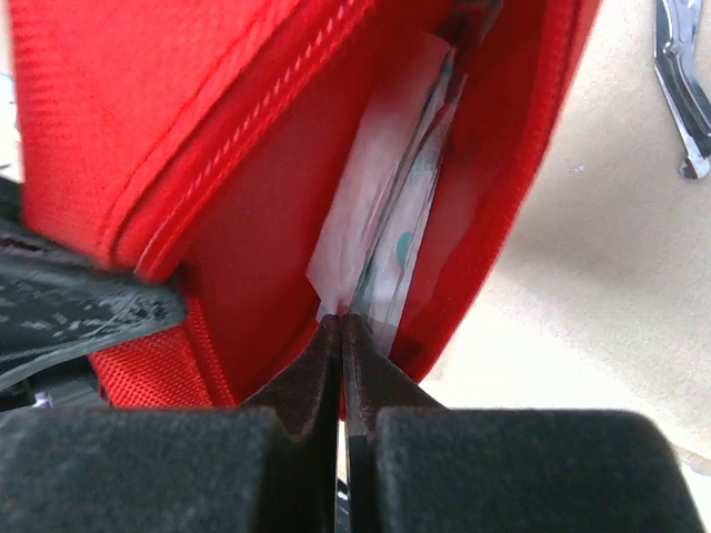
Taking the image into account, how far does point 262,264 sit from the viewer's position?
0.130 metres

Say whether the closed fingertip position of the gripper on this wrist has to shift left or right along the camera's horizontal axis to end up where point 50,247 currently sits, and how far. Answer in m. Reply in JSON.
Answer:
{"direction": "left", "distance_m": 0.047}

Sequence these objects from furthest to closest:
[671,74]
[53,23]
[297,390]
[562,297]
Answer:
[562,297]
[671,74]
[297,390]
[53,23]

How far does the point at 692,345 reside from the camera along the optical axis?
0.732 ft

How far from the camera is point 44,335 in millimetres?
88

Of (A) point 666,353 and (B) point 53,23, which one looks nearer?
(B) point 53,23

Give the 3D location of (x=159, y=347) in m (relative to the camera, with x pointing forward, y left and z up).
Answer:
(0.103, 0.042, -0.017)

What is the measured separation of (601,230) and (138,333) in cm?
21.5

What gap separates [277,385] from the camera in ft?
0.290

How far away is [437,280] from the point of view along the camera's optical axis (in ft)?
0.460

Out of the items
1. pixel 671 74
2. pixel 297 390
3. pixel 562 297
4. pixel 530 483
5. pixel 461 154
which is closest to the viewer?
pixel 530 483

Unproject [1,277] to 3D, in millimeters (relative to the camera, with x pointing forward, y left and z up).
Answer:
(74, 56, -2)

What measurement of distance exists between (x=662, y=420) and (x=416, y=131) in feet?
0.639

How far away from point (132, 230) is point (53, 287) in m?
0.019

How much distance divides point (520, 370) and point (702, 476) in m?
0.092

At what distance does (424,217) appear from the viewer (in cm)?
14.9

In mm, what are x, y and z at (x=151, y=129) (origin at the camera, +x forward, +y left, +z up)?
(67, 28, 19)

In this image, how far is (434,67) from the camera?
13.7cm

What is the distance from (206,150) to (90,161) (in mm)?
18

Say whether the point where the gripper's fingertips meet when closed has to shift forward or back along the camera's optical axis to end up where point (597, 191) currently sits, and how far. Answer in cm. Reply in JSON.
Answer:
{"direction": "forward", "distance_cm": 8.3}

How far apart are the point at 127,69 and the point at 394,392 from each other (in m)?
0.066

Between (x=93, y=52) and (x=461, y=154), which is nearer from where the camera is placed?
(x=93, y=52)

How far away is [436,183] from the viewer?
0.148 metres

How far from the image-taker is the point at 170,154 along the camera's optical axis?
0.067 meters

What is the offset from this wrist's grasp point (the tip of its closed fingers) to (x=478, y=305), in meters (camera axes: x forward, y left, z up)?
(0.115, -0.071, -0.004)

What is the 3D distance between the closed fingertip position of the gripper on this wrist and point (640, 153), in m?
0.168

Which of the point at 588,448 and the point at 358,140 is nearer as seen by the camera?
the point at 588,448
